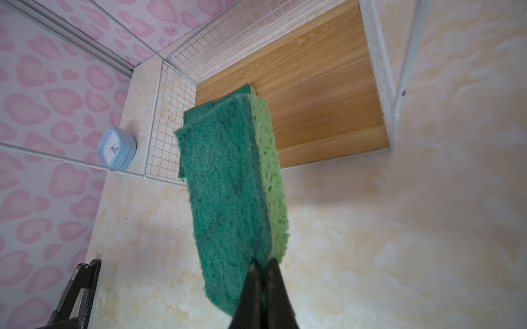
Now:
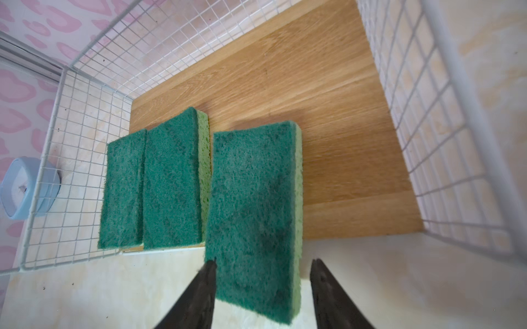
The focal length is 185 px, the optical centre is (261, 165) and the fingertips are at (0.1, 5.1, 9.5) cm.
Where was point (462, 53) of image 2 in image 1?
[424, 45]
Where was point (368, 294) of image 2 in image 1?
[354, 189]
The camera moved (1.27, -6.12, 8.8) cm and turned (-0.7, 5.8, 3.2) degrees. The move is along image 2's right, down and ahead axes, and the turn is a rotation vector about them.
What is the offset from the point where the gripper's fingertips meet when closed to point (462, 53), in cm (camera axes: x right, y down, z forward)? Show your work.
Same point in image 1: (424, 45)
Lens distortion: small
Corrected for the turn = (424, 45) rotated by (0.7, -5.8, -3.2) degrees = (388, 43)
Shift in x = 388 - 462 = -74 px
Pixels from centre = 388 - 261 = 127 px
Depth = (focal length · move right - pixels from centre · move ahead) / shift = (185 · 1.27 - 127 · 8.8) / (-74) = (234.95 - 1117.6) / (-74) = -882.65 / (-74) = 11.9 cm
Right of the camera ≈ 13.0 cm
Down from the camera ≈ -6.7 cm
From the fingertips = (right, down, depth) - fingertips = (13.0, -6.7, 11.9) - (0.1, 5.1, 9.5) = (12.9, -11.8, 2.4) cm
Would closing now pinch that exact spot? no
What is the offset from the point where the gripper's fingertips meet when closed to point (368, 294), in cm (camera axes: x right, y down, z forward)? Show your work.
Same point in image 1: (354, 189)
Lens distortion: small
Corrected for the turn = (354, 189) rotated by (0.7, -5.8, -3.2) degrees = (333, 181)
Shift in y = 181 - 294 = -113 px
Pixels from centre = 181 - 165 = 16 px
Depth = (focal length · move down - pixels from centre · move ahead) / shift = (185 · (-6.12) - 16 · 8.8) / (-113) = (-1132.2 - 140.8) / (-113) = -1273 / (-113) = 11.3 cm
Right of the camera ≈ 6.6 cm
Down from the camera ≈ 7.4 cm
From the fingertips = (right, down, depth) - fingertips = (6.6, 7.4, 11.3) - (0.1, 5.1, 9.5) = (6.5, 2.3, 1.8) cm
Would closing now pinch that exact spot? no
